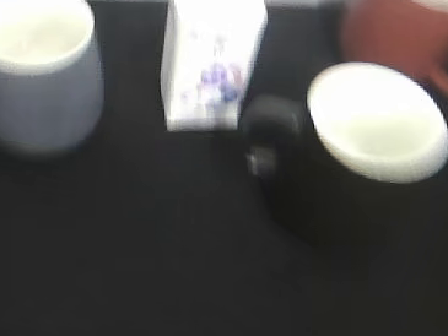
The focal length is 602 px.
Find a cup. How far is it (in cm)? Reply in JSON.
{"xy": [363, 143], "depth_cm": 36.5}
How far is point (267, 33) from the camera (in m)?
0.521
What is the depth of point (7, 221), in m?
0.401
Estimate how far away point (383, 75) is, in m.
0.391
